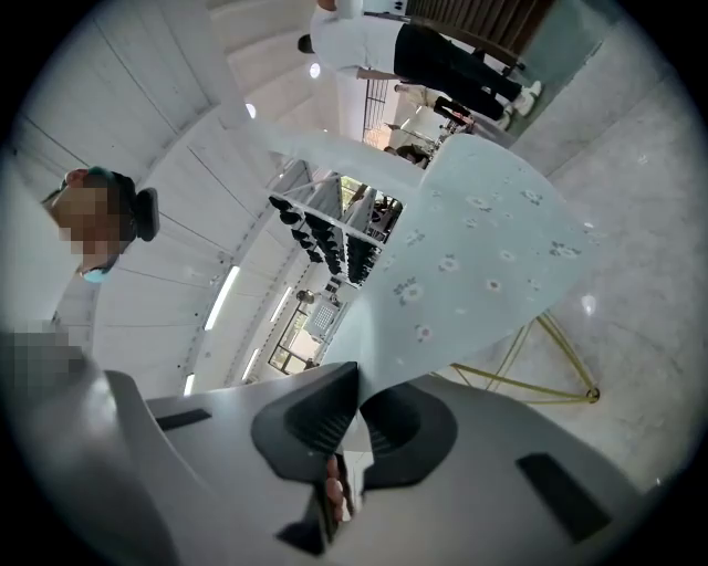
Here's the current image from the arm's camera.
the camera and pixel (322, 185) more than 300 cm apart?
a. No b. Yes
a

